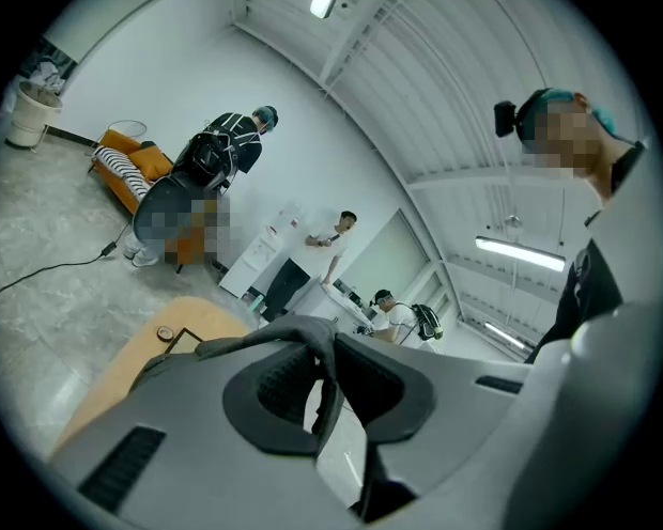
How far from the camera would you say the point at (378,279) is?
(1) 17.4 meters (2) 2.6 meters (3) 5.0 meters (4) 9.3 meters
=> 2
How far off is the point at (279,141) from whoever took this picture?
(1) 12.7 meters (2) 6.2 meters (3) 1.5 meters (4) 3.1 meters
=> 3
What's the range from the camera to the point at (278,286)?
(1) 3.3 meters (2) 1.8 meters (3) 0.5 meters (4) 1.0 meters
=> 2
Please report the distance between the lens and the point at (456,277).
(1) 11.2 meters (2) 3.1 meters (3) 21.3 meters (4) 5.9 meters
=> 2
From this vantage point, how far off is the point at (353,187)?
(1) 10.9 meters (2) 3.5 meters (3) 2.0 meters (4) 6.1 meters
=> 3
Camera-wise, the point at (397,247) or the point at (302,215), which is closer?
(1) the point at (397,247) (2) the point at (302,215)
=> 2
